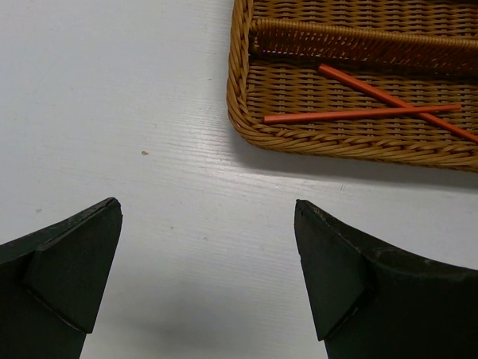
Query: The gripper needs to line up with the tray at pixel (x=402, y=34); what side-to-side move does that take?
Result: right 16.0 centimetres
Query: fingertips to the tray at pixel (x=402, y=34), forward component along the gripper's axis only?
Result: 17.2 centimetres
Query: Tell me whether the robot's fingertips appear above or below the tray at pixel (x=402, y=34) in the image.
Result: below
